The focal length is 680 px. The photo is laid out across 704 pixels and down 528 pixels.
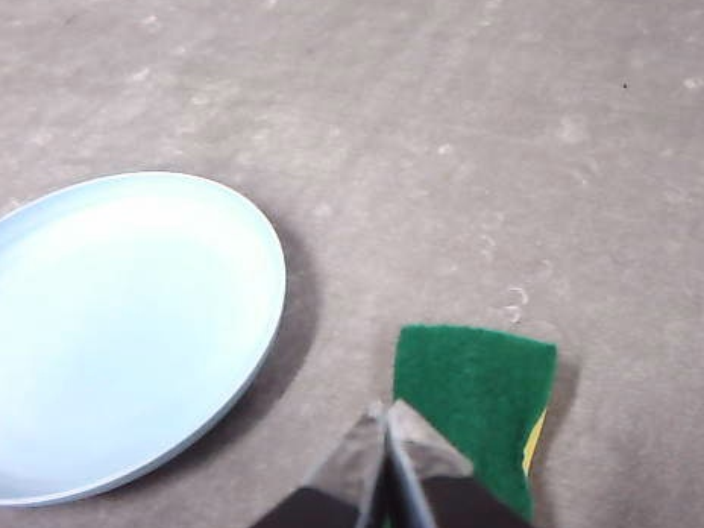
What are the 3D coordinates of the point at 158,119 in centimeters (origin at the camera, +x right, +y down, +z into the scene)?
(-13.3, -10.0, 48.5)

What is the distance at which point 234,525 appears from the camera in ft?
0.931

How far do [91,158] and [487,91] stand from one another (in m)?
0.264

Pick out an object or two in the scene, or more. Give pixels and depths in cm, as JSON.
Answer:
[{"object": "whole plate", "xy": [79, 333], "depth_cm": 36.0}, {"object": "cloth", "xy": [477, 399], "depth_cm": 26.4}]

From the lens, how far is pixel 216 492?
0.969ft

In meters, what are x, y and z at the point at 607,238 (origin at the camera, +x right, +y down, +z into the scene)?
(0.132, -0.013, 0.349)

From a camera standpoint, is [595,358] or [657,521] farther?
[595,358]

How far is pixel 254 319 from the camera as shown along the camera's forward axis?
0.341m

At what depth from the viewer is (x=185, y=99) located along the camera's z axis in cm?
49.5

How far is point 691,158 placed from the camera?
0.376 meters

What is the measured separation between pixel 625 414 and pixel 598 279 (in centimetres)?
7.5

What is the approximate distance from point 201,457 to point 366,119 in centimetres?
24.2

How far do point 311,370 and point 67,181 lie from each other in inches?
9.12

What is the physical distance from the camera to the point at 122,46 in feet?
1.830

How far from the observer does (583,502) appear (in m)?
0.263

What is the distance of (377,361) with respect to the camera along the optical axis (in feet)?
1.066

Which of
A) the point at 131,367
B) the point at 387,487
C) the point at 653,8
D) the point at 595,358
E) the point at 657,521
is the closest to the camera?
the point at 387,487

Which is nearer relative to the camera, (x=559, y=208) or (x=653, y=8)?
(x=559, y=208)
